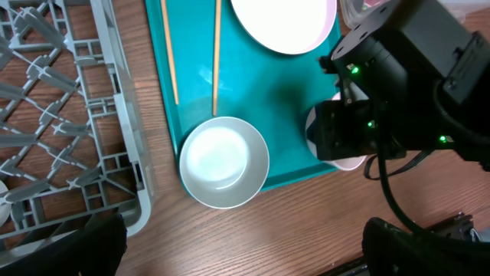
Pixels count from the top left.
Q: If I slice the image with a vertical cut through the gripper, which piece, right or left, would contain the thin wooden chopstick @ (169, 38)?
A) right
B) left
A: B
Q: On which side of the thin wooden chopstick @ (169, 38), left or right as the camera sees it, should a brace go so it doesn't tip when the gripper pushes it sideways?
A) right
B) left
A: B
